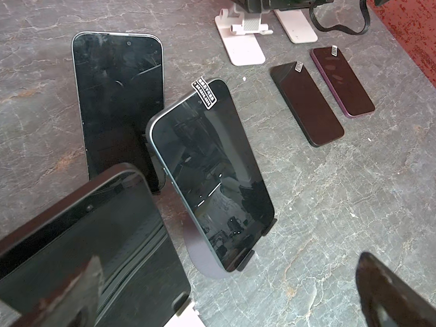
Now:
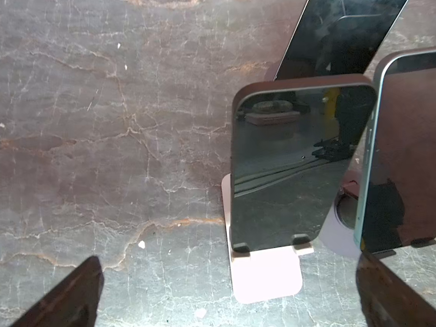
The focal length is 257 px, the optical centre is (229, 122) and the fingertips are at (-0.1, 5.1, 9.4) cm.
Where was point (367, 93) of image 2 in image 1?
[135, 175]
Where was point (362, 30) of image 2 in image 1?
[141, 91]
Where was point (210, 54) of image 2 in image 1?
[11, 171]
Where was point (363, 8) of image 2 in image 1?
[131, 75]
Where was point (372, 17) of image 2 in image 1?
[143, 78]
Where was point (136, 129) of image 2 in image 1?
out of view
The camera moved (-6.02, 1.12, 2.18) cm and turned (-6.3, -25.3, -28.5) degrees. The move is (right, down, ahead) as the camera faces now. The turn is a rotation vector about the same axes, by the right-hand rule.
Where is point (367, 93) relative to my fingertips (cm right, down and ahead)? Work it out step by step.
In image 1: (135, 175)
Lens distortion: small
Corrected for the turn = (135, 175) rotated by (6.3, 25.3, 28.5) degrees = (243, 124)
Shift in x = 243 - 367 = -124 px
Pixels from centre = 243 - 229 = 14 px
Depth = (focal length · move right - pixels from centre · move ahead) / shift = (257 · (-6.02) - 14 · 2.18) / (-124) = (-1547.14 - 30.52) / (-124) = -1577.66 / (-124) = 12.7 cm
Right of the camera = (x - centre x) · depth / focal length = (367 - 229) · 12.7 / 257 = 6.8 cm
Down from the camera = (y - centre y) · depth / focal length = (93 - 122) · 12.7 / 257 = -1.4 cm
From the fingertips = (right, down, depth) - fingertips = (6.8, -1.4, 12.7) - (-0.1, 5.1, 9.4) = (6.9, -6.5, 3.3) cm
Would the fingertips close on that exact spot? no
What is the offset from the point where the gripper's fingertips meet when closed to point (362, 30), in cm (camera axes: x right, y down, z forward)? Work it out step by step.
In image 1: (141, 91)
Lens distortion: small
Corrected for the turn = (141, 91) rotated by (6.3, 25.3, 28.5) degrees = (285, 54)
Shift in x = 285 - 362 = -77 px
Pixels from centre = 285 - 229 = 56 px
Depth = (focal length · move right - pixels from centre · move ahead) / shift = (257 · (-6.02) - 56 · 2.18) / (-77) = (-1547.14 - 122.08) / (-77) = -1669.22 / (-77) = 21.7 cm
Right of the camera ≈ 11.3 cm
Down from the camera ≈ -7.3 cm
From the fingertips = (right, down, depth) - fingertips = (11.3, -7.3, 21.7) - (-0.1, 5.1, 9.4) = (11.4, -12.4, 12.3) cm
Would the fingertips close on that exact spot? no
